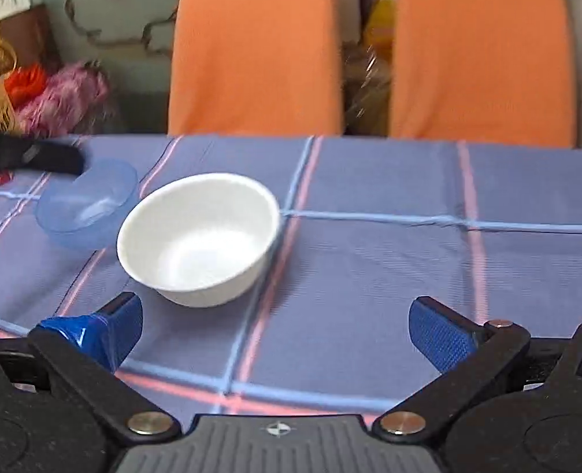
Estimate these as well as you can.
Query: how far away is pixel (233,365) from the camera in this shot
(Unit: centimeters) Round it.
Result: around 26 cm
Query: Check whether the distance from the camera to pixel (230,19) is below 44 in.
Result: yes
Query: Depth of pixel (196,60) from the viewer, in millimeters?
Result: around 815 mm
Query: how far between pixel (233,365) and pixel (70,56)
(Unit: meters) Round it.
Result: around 1.67 m
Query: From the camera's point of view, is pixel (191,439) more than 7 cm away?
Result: no
